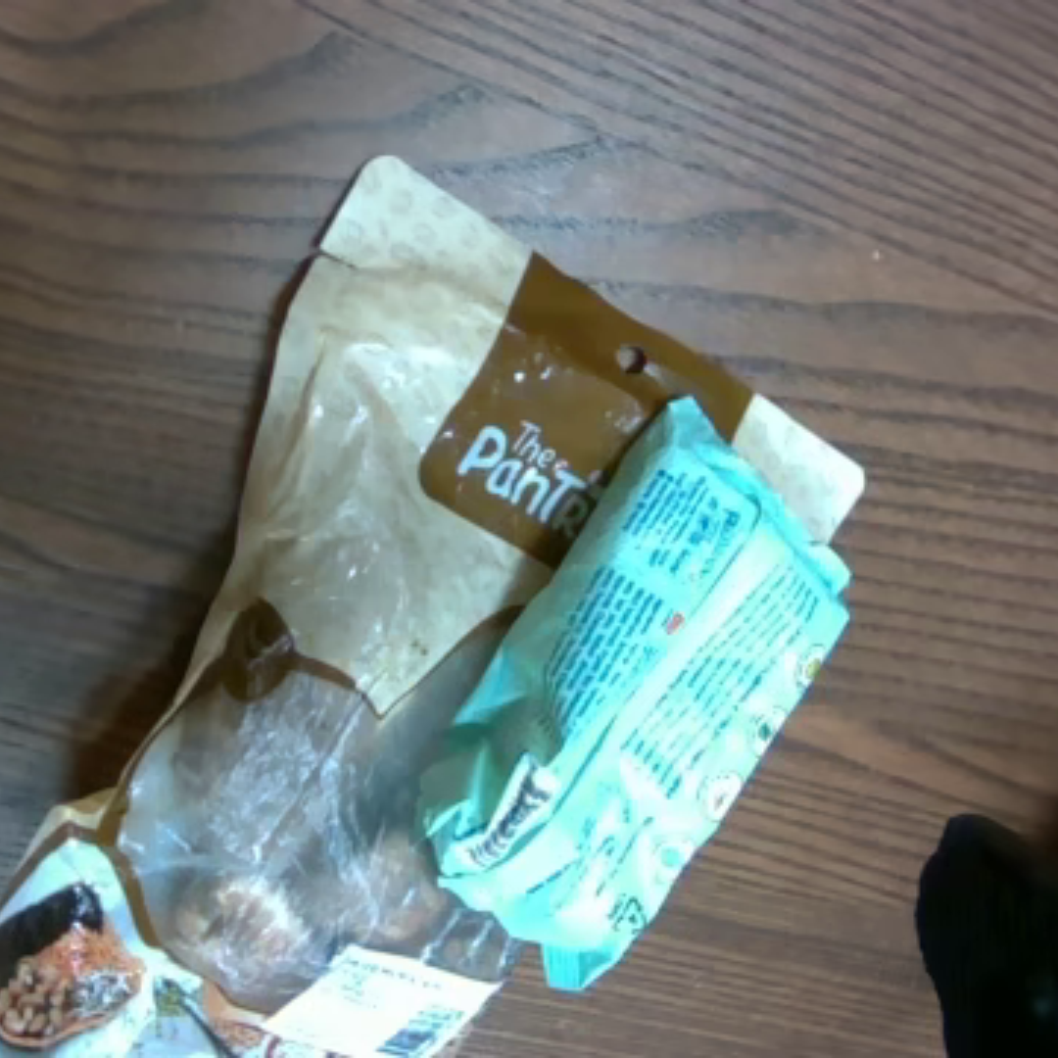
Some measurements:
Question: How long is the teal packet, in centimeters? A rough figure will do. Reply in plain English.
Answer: That's around 12 centimetres.

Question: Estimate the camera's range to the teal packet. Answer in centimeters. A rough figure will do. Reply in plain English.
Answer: Maybe 21 centimetres.

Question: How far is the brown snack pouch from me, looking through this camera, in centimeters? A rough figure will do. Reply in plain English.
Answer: The camera is 21 centimetres from the brown snack pouch.

